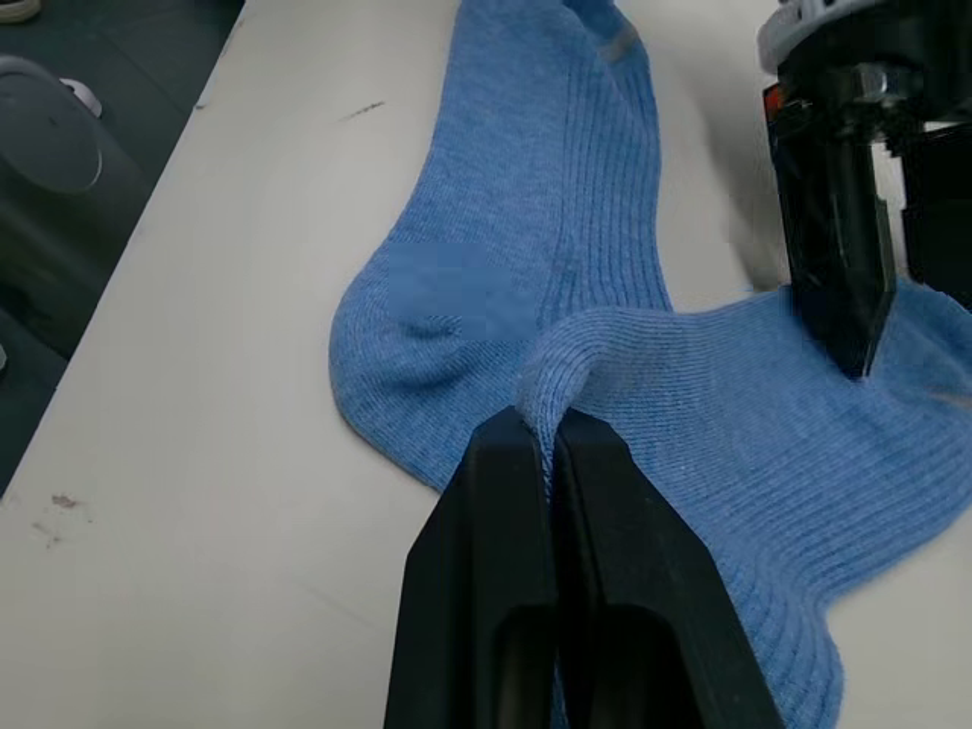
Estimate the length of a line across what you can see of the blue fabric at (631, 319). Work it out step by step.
Actual size ≈ 16.7 cm
Edge pixels: (420, 178), (943, 528)
Apparent size = √((943 - 420)² + (528 - 178)²) = 629 px
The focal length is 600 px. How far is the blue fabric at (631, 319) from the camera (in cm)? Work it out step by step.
Depth = focal length × actual size / apparent size = 600 × 16.7 / 629 = 15.9 cm
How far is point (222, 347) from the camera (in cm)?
12.9
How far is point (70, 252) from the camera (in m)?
0.27
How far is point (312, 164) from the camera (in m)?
0.16
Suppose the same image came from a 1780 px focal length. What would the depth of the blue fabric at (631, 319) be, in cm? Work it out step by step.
Depth = focal length × actual size / apparent size = 1780 × 16.7 / 629 = 47.3 cm
